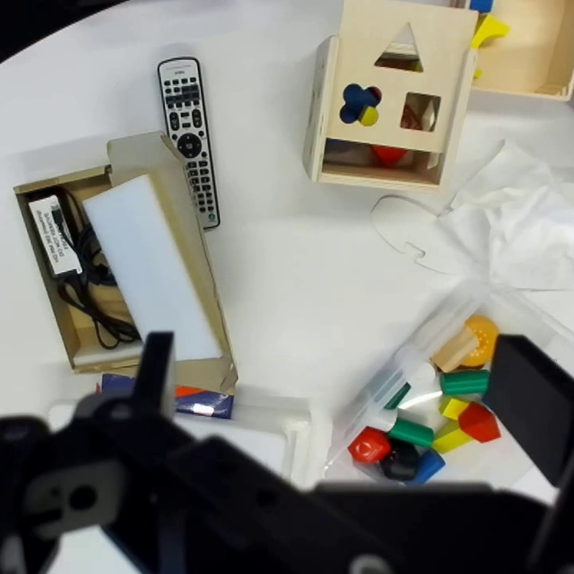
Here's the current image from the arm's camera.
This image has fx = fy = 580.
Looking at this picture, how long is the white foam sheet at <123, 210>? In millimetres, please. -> around 233 millimetres
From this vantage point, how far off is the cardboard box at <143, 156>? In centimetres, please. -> 68.5 centimetres, roughly.
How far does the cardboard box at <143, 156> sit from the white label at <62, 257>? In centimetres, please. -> Around 19.6 centimetres, point to point.
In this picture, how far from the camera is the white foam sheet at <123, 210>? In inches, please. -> It's about 28.2 inches away.
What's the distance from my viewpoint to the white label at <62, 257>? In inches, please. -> Roughly 31.0 inches from the viewpoint.
